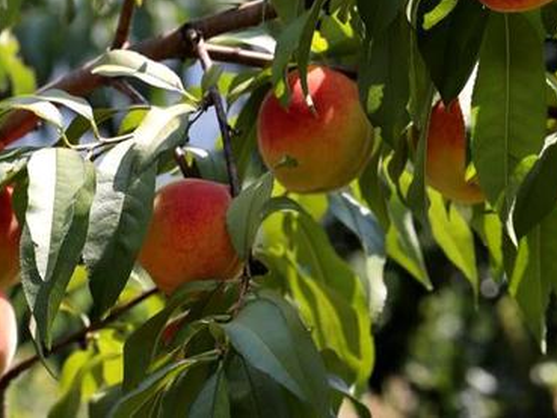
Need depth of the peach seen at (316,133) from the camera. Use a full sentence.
Relative to the camera, the peach seen at (316,133) sits at a depth of 1.54 m.
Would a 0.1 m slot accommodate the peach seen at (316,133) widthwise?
Yes.
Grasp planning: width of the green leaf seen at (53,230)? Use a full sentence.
The real-world width of the green leaf seen at (53,230) is close to 0.03 m.
